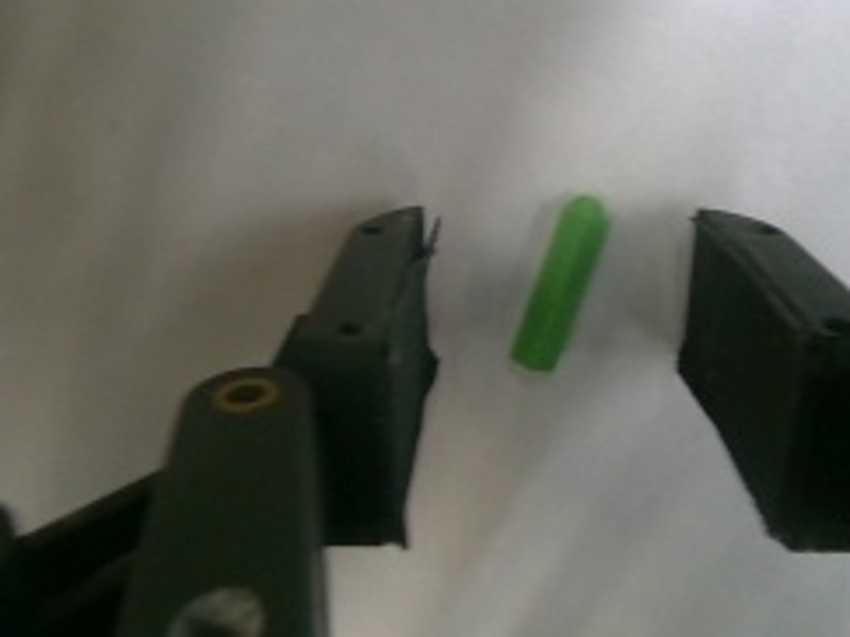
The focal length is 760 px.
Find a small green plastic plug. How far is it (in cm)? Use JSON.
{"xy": [564, 285], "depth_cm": 11.0}
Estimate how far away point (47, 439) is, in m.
0.125
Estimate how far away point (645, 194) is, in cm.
10.9
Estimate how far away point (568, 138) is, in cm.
10.8
